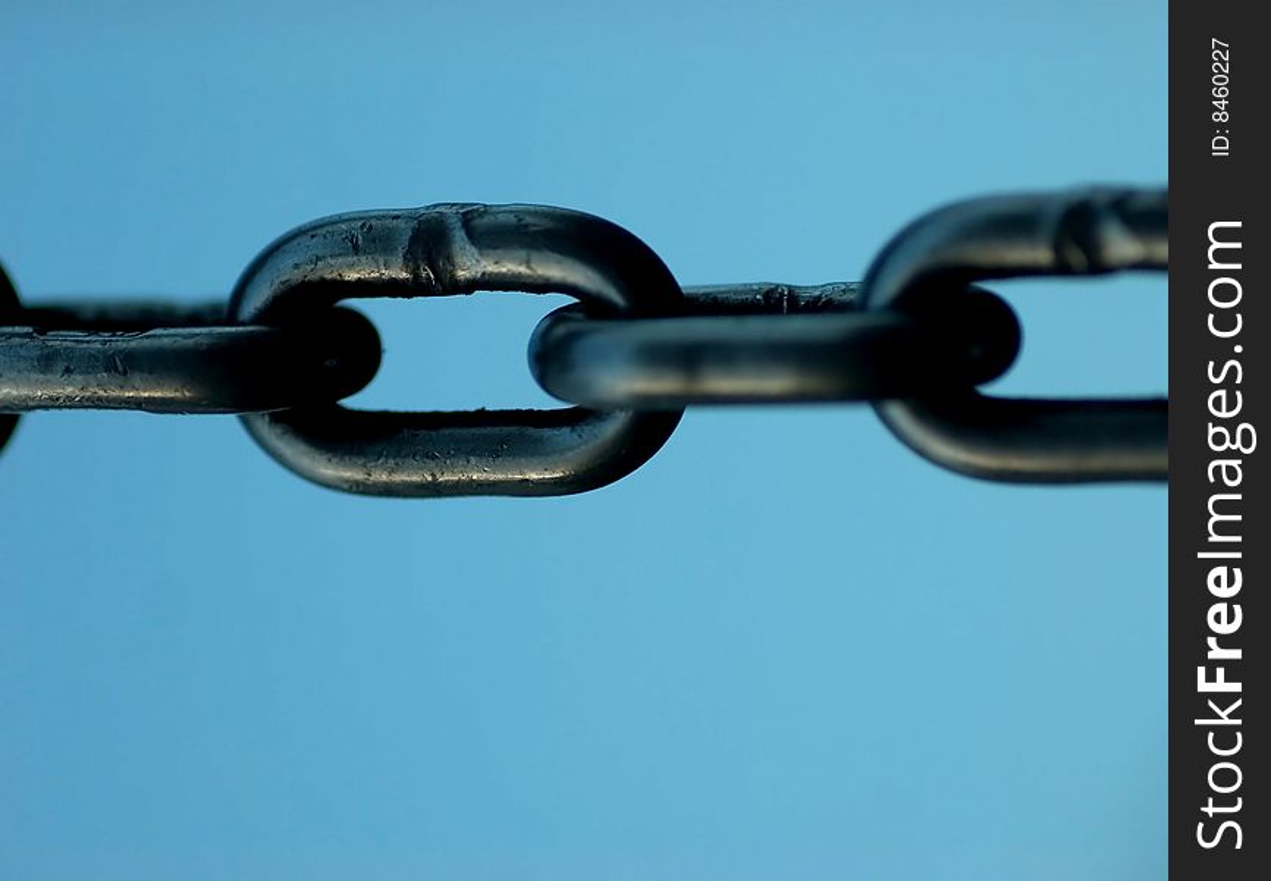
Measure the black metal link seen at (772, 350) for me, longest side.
4.2 cm
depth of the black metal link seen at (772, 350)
17.7 cm
